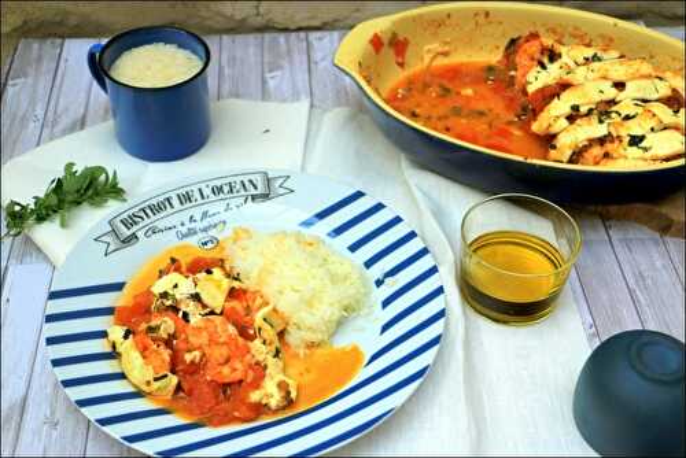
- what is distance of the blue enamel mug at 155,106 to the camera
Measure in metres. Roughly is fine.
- 0.99 m
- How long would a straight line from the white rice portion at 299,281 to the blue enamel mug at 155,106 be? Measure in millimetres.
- 185 mm
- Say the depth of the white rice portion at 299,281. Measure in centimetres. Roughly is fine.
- 90 cm
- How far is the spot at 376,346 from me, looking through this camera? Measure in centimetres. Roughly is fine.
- 89 cm
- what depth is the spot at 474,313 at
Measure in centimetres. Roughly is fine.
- 93 cm
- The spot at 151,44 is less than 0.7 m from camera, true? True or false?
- False
